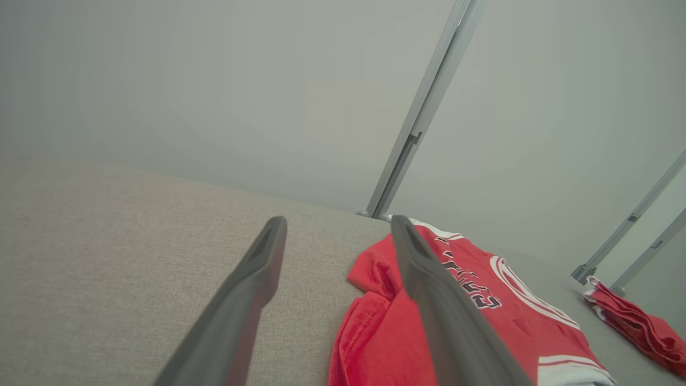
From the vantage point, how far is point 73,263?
20.7 centimetres

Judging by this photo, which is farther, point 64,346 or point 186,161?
point 186,161

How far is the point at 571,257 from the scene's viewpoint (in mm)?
1077

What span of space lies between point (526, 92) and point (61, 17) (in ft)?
3.439

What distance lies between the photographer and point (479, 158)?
0.775 meters

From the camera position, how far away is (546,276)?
19.79 inches

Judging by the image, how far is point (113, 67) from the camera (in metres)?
0.506

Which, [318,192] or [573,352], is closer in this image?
[573,352]

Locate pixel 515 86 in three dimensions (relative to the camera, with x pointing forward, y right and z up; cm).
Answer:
(68.2, 45.5, 31.8)

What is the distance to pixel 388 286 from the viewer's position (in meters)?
0.279

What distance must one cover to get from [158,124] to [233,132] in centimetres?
16.0

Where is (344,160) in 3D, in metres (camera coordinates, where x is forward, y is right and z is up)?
(0.703, 0.005, 0.122)

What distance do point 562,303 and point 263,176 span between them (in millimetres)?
666

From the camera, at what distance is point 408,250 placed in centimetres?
8.5

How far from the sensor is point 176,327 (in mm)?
192

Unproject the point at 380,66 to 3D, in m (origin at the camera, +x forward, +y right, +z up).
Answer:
(0.603, 0.086, 0.322)

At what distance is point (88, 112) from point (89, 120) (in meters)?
0.017

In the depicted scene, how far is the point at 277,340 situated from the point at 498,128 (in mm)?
789

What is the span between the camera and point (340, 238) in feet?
1.213

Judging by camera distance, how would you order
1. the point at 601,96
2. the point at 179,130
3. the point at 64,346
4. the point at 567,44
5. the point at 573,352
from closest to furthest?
the point at 64,346
the point at 573,352
the point at 179,130
the point at 567,44
the point at 601,96

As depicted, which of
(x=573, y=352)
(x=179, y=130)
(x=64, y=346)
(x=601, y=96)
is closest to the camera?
(x=64, y=346)

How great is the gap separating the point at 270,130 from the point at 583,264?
4.548 ft

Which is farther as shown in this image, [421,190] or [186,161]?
[421,190]
